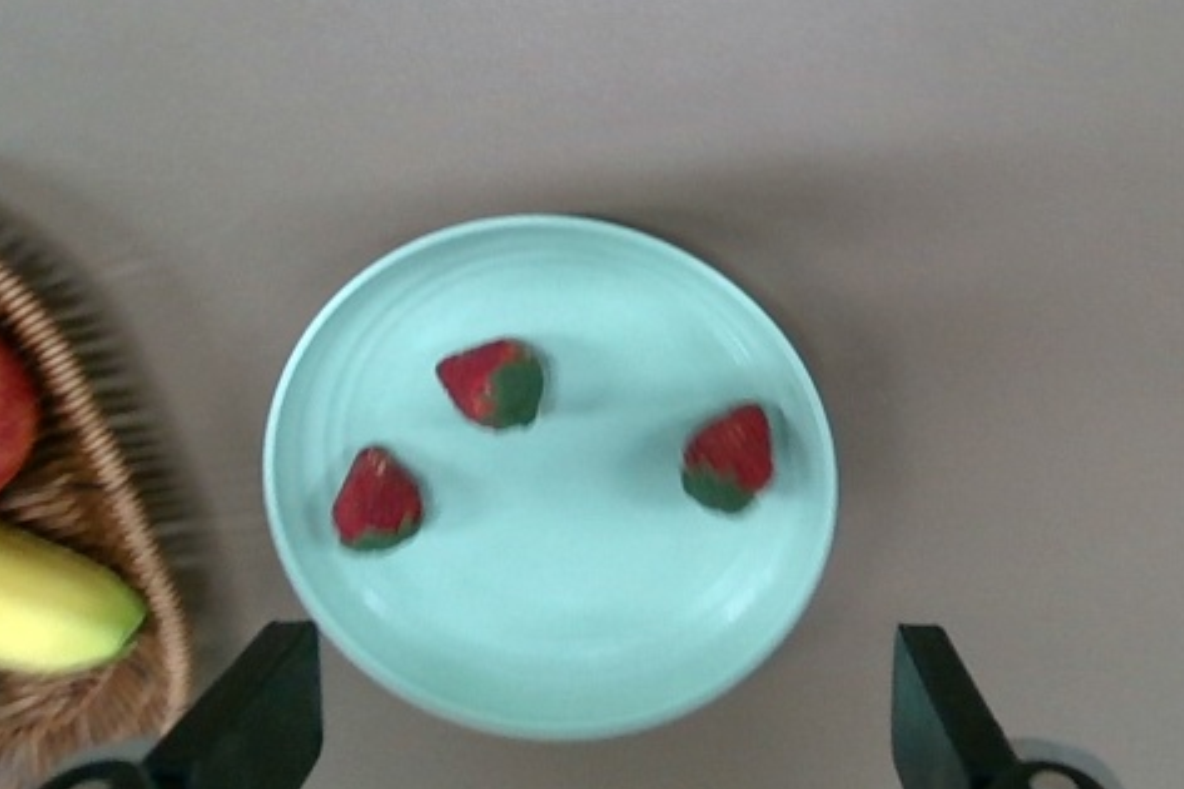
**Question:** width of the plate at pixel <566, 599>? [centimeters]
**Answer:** 19.8

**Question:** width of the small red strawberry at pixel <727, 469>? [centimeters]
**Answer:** 3.6

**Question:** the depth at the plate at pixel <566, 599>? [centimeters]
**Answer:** 37.3

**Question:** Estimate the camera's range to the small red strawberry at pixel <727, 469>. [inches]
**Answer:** 13.2

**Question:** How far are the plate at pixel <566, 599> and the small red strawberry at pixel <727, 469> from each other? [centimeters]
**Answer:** 9.1

